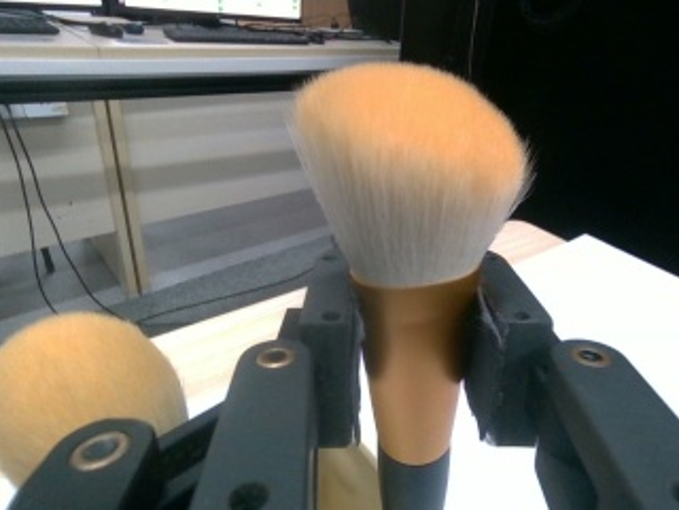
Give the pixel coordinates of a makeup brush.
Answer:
(410, 181)

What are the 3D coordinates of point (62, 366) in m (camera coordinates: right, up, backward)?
(-0.063, -0.025, -0.107)

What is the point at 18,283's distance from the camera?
4.854 feet

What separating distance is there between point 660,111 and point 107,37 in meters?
1.40

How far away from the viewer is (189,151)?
1.39 meters

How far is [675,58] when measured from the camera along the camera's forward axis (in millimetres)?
977

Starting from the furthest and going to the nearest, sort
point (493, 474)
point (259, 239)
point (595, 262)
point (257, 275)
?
point (259, 239)
point (257, 275)
point (595, 262)
point (493, 474)

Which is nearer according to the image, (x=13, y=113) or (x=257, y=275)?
(x=13, y=113)

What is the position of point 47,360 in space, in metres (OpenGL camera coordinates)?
(-0.066, -0.024, -0.107)

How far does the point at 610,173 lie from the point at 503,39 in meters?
0.50

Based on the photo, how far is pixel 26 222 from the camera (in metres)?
1.19

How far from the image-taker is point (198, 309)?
1491mm

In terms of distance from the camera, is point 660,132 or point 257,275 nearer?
point 660,132

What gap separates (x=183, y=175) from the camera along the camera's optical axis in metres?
1.42

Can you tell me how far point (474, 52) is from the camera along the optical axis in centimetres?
126.4

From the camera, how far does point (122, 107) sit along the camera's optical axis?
48.09 inches

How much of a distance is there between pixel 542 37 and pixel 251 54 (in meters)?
0.82

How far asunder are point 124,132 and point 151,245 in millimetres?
445
